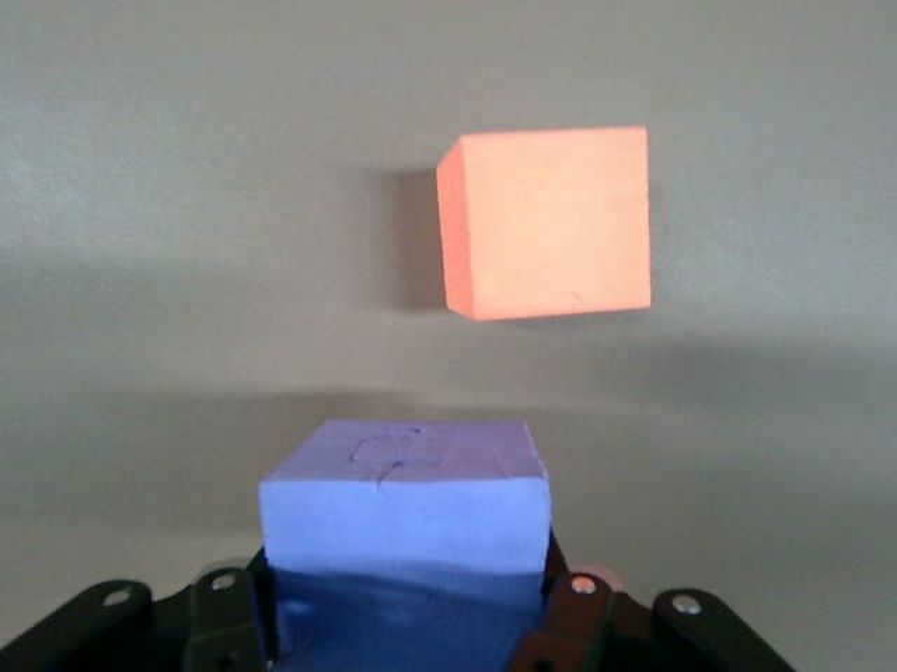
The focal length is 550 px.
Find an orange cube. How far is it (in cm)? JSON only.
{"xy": [543, 209], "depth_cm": 17.3}
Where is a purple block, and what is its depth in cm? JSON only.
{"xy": [407, 528], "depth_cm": 11.3}
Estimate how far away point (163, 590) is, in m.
0.229
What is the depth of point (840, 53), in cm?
24.5
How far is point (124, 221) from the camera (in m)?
0.210
